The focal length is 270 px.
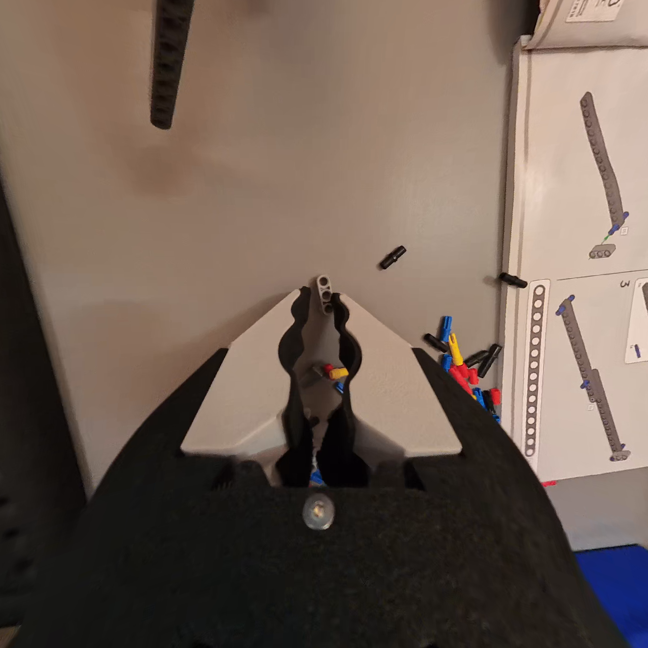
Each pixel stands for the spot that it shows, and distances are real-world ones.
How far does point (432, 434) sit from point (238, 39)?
19.0 centimetres

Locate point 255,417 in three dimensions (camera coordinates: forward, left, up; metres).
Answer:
(0.071, 0.018, -0.025)

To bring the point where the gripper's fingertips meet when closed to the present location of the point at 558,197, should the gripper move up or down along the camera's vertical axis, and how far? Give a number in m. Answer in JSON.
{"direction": "up", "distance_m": 0.058}

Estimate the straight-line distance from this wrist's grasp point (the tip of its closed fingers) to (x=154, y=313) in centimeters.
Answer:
9.6

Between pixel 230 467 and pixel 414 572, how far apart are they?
0.041m

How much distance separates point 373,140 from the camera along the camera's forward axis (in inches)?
5.77

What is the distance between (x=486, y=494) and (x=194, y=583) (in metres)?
0.055

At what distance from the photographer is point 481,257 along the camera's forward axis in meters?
0.165

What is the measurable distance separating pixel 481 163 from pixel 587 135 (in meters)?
0.058

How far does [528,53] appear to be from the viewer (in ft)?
0.460

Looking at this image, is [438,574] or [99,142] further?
[99,142]

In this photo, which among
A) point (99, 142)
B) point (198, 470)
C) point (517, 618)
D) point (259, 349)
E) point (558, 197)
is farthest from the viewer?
point (558, 197)

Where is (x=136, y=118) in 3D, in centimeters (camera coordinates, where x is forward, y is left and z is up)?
(13.4, 9.3, 10.2)

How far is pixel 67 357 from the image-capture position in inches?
6.09

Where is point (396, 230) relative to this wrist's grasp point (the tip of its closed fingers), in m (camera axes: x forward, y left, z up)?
(0.005, -0.043, 0.039)

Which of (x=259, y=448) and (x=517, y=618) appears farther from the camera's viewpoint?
(x=259, y=448)

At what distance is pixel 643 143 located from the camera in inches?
6.06

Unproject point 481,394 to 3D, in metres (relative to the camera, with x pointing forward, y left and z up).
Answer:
(0.183, -0.106, -0.047)

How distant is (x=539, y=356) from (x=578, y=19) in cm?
17.4

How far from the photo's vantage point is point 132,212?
14.3 centimetres

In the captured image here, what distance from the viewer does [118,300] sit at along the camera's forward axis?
151mm

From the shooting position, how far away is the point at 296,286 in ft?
0.521

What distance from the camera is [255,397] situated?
0.077 m

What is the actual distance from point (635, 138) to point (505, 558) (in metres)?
0.231

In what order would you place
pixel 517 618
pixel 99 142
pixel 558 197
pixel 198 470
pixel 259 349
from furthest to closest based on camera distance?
pixel 558 197
pixel 99 142
pixel 259 349
pixel 198 470
pixel 517 618

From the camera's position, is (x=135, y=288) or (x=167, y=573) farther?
(x=135, y=288)

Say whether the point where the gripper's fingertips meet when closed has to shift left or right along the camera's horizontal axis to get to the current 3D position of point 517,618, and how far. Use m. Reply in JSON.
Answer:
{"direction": "right", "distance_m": 0.028}
